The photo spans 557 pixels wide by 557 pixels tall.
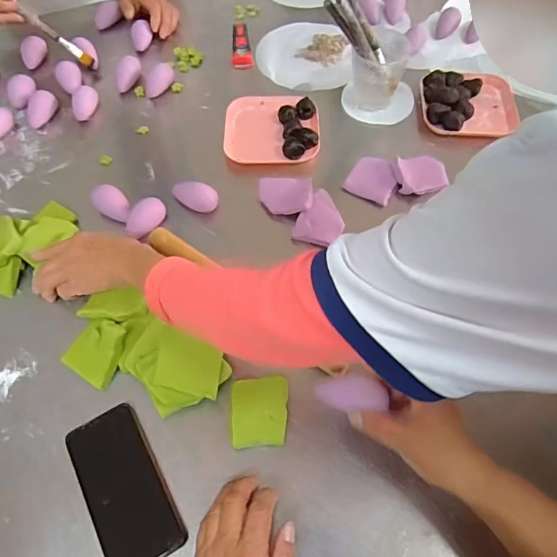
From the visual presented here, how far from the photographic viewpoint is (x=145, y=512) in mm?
449

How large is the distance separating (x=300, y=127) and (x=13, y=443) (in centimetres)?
56.5

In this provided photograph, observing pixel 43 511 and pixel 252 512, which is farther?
pixel 43 511

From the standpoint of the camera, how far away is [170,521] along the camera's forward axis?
44.8 cm

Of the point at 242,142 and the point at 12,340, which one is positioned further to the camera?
the point at 242,142

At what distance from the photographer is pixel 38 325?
1.861 ft

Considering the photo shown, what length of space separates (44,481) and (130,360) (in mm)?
146

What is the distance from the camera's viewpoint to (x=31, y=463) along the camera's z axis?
0.483m

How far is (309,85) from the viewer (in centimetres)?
79.6

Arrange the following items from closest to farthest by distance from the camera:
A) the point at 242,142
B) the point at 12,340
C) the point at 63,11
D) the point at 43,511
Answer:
1. the point at 43,511
2. the point at 12,340
3. the point at 242,142
4. the point at 63,11

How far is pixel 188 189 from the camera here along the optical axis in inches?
25.84

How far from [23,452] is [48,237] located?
27.1cm

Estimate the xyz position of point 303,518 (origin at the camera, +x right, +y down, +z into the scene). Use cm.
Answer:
(2.5, 23.9, 45.3)

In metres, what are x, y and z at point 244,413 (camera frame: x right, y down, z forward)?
(-0.036, 0.143, 0.482)

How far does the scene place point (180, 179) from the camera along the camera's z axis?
0.693 meters

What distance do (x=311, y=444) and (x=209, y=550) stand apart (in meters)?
0.142

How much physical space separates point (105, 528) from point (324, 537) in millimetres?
213

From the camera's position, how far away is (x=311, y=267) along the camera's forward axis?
304 mm

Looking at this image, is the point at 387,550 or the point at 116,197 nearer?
the point at 387,550

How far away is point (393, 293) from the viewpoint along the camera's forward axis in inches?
9.87

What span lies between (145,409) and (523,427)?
1.414 feet

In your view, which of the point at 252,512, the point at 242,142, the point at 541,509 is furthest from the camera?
the point at 242,142

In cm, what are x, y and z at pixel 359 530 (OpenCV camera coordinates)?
(7.9, 24.5, 44.3)
